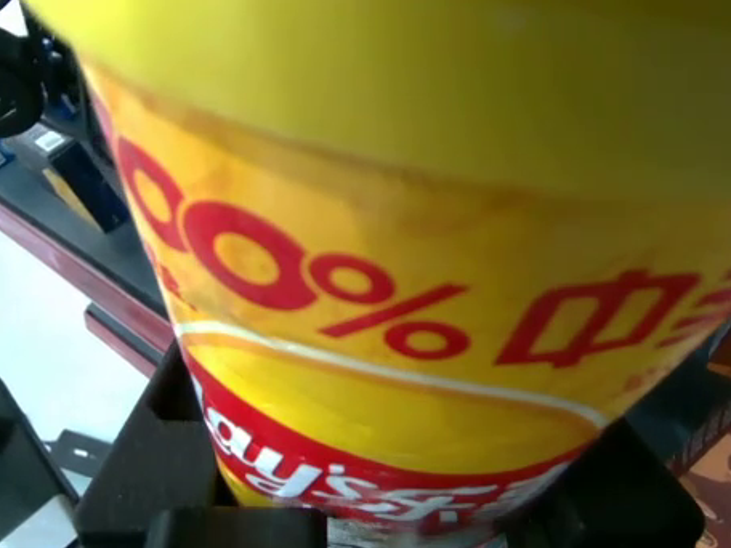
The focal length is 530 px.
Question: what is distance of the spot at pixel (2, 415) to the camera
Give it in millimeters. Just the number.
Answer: 487

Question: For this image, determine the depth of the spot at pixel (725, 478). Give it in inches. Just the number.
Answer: 8.2

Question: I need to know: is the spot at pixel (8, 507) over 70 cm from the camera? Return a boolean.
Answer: False

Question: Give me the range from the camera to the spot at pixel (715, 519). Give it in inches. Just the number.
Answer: 9.1

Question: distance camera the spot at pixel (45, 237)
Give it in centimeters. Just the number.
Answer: 47.9

